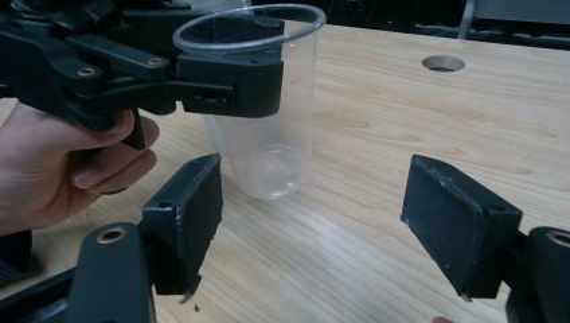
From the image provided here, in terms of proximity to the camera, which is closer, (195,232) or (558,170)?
(195,232)

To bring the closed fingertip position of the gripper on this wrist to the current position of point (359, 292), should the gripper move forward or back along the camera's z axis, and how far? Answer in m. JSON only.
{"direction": "forward", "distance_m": 0.063}

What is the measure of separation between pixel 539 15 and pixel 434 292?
5.455ft

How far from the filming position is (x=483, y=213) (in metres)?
0.07

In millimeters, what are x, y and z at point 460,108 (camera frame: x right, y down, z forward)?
(181, -54, 298)

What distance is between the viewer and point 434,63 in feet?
1.30

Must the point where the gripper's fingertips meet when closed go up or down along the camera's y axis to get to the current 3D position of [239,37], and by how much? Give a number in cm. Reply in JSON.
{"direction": "up", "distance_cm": 7.9}

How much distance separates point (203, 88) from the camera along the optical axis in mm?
111

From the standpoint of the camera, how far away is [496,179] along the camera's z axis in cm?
22.6

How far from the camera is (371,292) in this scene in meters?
0.17

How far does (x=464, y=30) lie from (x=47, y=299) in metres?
1.81

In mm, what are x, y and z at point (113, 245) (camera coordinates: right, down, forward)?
(-35, 18, 60)

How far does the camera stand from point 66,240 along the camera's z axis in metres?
0.23

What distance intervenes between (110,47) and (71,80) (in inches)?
0.92

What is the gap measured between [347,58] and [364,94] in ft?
0.34

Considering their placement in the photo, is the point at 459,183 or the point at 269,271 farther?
the point at 269,271

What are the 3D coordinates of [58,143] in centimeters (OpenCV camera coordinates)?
(-10.4, -0.8, 13.4)

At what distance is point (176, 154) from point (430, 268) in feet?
0.80

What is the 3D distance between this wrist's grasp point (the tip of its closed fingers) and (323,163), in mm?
152

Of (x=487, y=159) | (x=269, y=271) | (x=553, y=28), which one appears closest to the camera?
(x=269, y=271)

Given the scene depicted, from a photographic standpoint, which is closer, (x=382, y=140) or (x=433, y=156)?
(x=433, y=156)

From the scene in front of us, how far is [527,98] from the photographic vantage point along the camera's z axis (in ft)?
0.98

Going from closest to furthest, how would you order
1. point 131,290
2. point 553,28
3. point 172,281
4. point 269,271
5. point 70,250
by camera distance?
point 131,290 → point 172,281 → point 269,271 → point 70,250 → point 553,28

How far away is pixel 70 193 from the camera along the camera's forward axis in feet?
0.61

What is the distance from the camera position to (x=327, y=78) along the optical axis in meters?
0.38

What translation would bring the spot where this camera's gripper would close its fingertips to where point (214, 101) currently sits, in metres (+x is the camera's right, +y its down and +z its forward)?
(-0.036, -0.030, 0.003)

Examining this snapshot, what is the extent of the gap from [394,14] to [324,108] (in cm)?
181.6
